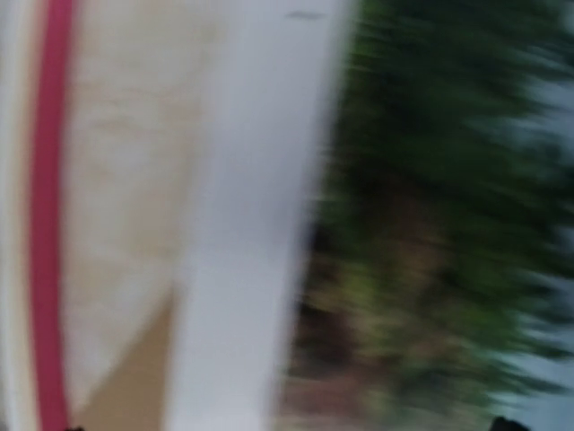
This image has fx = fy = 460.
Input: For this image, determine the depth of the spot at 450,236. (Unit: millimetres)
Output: In this image, the depth of the spot at 450,236 is roughly 133 millimetres.
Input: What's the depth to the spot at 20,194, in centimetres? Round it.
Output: Along the camera's viewing axis, the spot at 20,194 is 22 centimetres out.
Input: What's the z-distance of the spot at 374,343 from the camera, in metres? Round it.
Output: The z-distance from the camera to the spot at 374,343 is 0.14 metres.
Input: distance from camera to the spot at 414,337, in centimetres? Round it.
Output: In this image, the depth of the spot at 414,337 is roughly 14 centimetres.
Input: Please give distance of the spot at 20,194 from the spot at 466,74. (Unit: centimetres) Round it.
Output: As the crow flies, the spot at 20,194 to the spot at 466,74 is 21 centimetres.
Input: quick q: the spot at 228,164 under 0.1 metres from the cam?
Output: no
